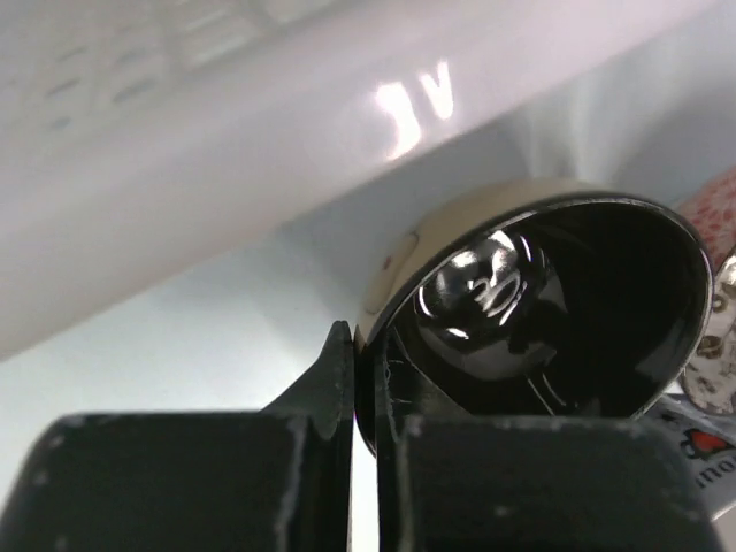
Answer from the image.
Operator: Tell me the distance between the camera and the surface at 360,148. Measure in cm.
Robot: Approximately 14.8 cm.
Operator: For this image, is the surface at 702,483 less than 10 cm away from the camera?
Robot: no
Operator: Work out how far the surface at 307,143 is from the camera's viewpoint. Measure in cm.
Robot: Looks like 14.2 cm.
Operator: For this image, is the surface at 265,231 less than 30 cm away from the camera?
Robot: yes
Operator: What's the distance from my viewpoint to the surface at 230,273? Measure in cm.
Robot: Roughly 15.3 cm.
